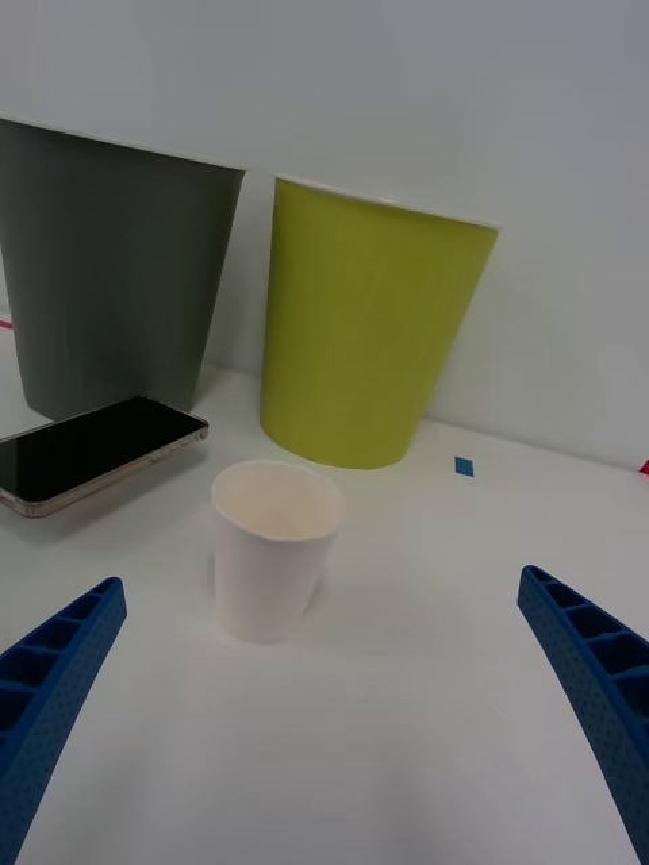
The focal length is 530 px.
[INFO] the white paper cup length: 10 cm
[INFO] gripper opening for the white paper cup: 6 cm
